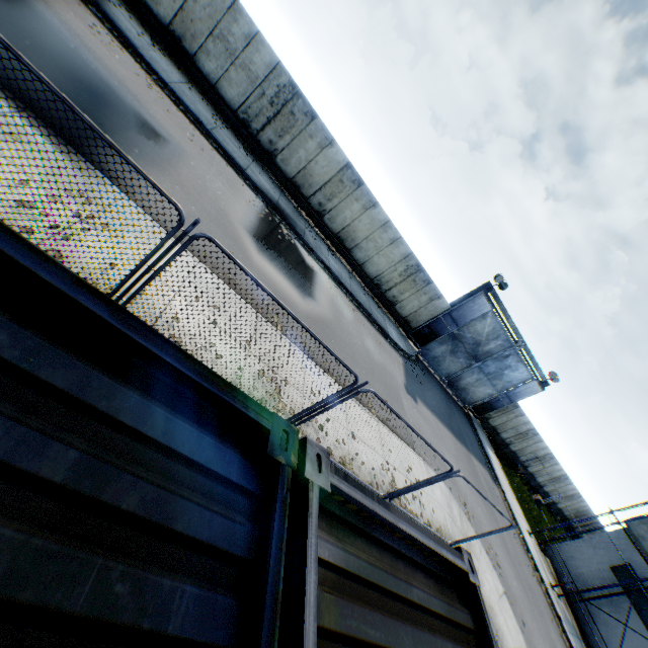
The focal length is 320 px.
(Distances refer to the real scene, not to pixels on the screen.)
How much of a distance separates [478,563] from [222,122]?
66.4ft

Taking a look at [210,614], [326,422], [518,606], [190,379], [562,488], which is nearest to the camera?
[210,614]

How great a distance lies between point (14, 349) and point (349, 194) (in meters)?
17.2

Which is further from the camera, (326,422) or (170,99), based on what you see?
(170,99)

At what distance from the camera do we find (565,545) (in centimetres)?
2111

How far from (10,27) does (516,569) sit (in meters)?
25.1

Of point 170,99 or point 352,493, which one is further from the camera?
point 170,99

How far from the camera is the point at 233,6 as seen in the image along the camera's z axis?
12.6 metres

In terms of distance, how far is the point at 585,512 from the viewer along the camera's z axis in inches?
1506

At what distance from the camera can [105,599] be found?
1048 mm

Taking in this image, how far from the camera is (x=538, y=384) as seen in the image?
2491 cm

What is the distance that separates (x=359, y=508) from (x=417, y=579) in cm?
88

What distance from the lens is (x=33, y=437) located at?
1.12 m

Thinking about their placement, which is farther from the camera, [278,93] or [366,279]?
[366,279]

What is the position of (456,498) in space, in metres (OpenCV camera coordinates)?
(5.56, 7.35, 13.63)

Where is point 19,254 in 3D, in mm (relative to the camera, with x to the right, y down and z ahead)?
(-1213, -277, 1292)

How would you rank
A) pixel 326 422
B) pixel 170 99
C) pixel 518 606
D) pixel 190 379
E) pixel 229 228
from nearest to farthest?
pixel 190 379, pixel 326 422, pixel 229 228, pixel 170 99, pixel 518 606

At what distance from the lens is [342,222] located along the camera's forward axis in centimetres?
1764

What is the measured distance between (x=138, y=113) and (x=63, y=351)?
10825 millimetres

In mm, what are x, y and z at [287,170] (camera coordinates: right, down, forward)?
(-1837, -7627, 16109)

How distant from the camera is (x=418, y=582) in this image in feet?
8.40

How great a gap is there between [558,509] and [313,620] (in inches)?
1955

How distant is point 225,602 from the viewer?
4.36 ft
